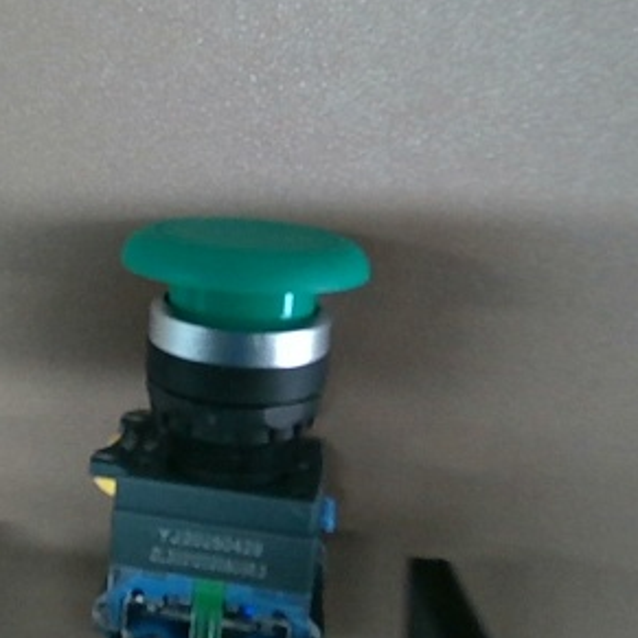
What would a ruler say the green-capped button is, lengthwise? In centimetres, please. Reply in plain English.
About 3.7 centimetres.
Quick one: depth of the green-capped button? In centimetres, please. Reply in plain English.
I'd estimate 12.8 centimetres.
